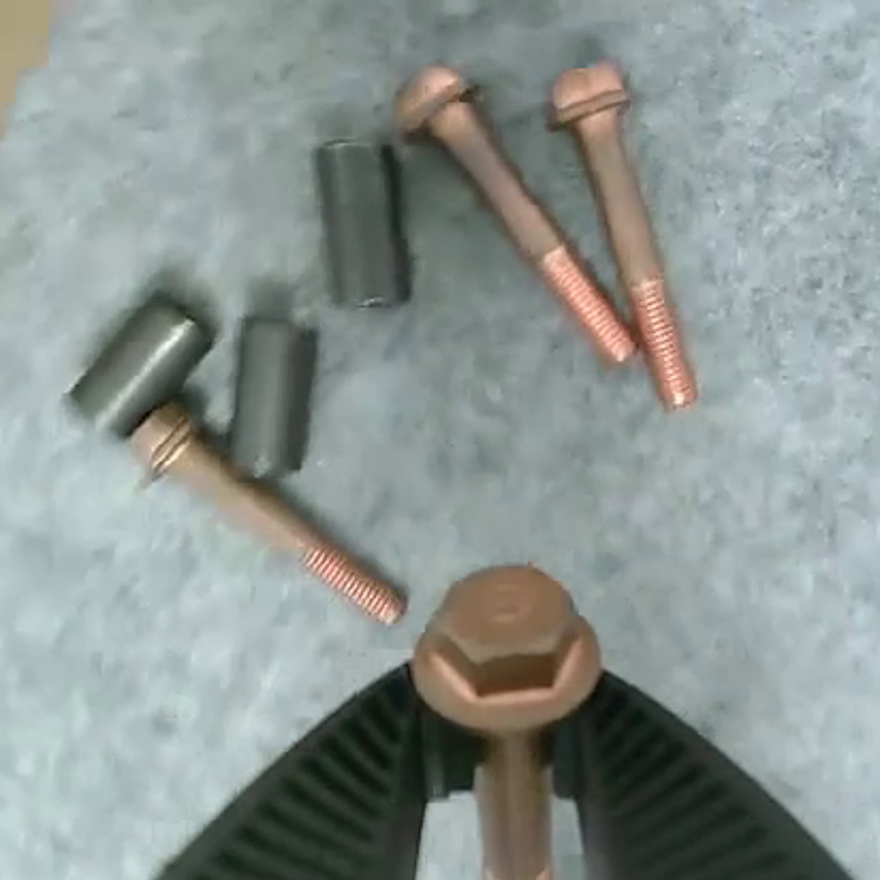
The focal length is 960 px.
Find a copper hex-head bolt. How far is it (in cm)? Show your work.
Position in the image: (436, 105)
Edges: (410, 79), (618, 314)
Size in the image = sqrt((618 - 410)^2 + (314 - 79)^2) = 314 px
Physical size ≈ 6.7 cm
Distance from the camera = focal length * physical size / size in the image = 960 * 6.7 / 314 = 20.5 cm
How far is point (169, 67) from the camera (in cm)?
22.0
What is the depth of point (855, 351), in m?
0.226
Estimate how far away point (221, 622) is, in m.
0.247
